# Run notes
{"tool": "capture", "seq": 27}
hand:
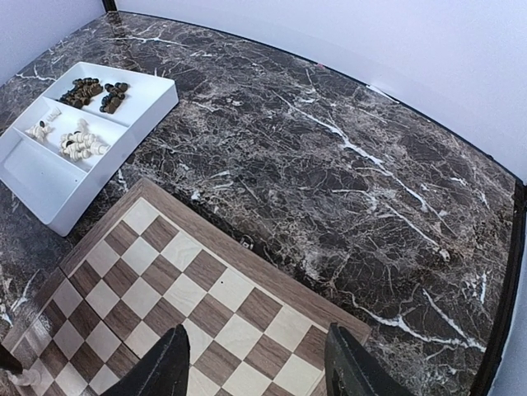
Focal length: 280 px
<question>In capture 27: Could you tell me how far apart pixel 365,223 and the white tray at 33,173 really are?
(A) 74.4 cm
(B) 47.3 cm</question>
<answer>B</answer>
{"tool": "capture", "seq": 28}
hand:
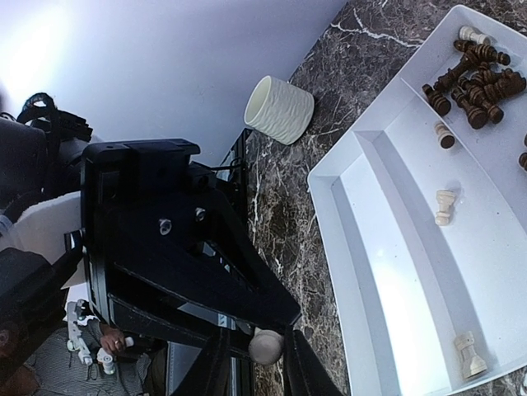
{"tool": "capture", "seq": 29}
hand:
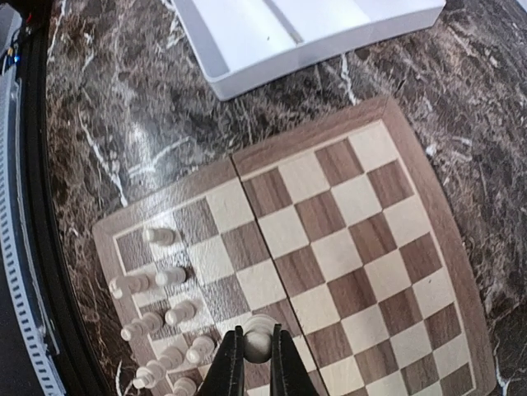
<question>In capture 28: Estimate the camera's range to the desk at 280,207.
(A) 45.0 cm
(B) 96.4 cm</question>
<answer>A</answer>
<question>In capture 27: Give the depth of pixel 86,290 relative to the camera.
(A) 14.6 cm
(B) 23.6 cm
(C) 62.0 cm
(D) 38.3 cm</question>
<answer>B</answer>
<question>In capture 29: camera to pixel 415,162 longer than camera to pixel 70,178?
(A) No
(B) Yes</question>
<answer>A</answer>
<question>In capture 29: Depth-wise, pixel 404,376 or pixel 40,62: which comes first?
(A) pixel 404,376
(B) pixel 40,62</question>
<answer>A</answer>
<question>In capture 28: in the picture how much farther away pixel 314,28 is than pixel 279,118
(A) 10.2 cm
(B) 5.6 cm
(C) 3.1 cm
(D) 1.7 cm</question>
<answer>A</answer>
